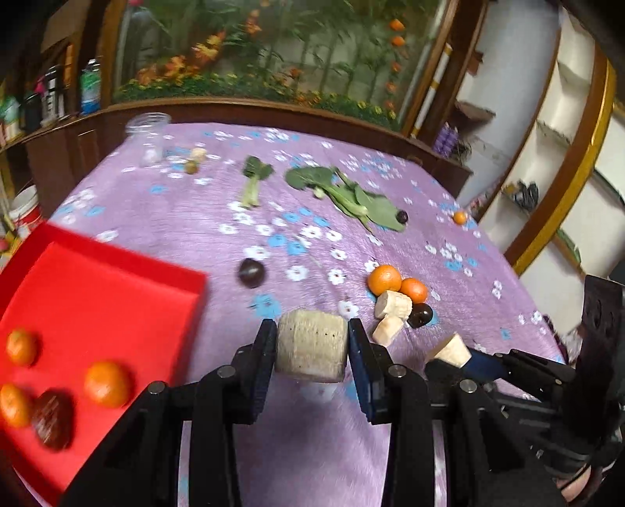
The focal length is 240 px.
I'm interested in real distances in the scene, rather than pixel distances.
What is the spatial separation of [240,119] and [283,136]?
2.255ft

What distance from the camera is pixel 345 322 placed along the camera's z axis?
0.367 ft

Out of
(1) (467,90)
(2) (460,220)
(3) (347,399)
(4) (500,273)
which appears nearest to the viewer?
(3) (347,399)

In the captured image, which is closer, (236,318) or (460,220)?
(236,318)

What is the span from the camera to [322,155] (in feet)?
1.707

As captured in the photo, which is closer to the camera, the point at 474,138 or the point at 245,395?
the point at 245,395

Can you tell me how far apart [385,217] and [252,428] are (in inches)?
13.92

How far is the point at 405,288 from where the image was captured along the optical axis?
0.240 m

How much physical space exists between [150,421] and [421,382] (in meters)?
0.089

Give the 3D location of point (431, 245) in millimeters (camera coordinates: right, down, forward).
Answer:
(200, -28, 367)

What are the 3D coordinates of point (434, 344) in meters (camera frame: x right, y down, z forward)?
(0.132, 0.088, 0.225)

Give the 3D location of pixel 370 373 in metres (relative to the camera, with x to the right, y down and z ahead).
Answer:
(0.021, 0.039, 0.078)

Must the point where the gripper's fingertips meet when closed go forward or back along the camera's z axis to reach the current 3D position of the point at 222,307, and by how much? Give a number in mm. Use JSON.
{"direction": "forward", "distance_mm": 67}

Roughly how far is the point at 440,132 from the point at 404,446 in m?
1.725

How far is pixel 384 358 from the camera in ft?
0.284

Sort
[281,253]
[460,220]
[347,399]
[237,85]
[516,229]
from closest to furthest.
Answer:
[347,399], [281,253], [460,220], [237,85], [516,229]

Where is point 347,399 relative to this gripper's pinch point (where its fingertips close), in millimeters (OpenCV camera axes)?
(28, 73, 35)

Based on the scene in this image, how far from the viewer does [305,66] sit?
96.7 cm

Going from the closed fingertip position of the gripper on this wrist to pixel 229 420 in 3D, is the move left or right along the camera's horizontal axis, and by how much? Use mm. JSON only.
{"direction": "left", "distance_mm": 26}

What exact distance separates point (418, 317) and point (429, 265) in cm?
13.2

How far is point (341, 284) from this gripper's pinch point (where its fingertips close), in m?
0.126

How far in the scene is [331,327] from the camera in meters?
0.107

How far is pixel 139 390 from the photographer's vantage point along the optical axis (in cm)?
12.1

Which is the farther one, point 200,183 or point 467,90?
point 467,90

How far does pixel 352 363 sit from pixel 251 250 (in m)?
0.181

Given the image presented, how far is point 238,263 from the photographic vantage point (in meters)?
0.235

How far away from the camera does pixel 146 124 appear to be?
276 mm
